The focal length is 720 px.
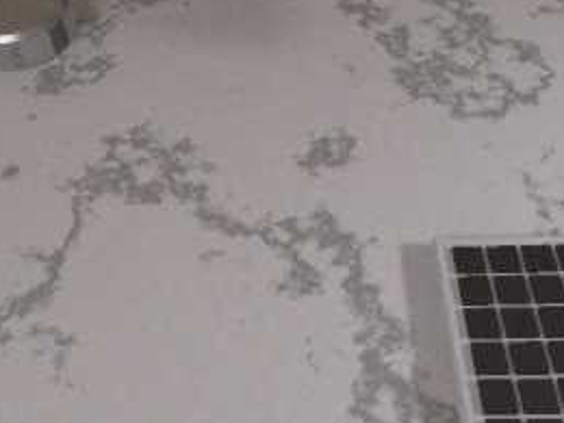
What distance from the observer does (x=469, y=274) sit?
15.91 inches

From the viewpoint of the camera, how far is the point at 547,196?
45.1 cm

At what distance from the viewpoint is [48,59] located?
1.825 ft

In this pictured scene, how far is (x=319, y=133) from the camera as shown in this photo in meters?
0.49

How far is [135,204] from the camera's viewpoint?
0.47 m

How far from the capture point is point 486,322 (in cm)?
38.3
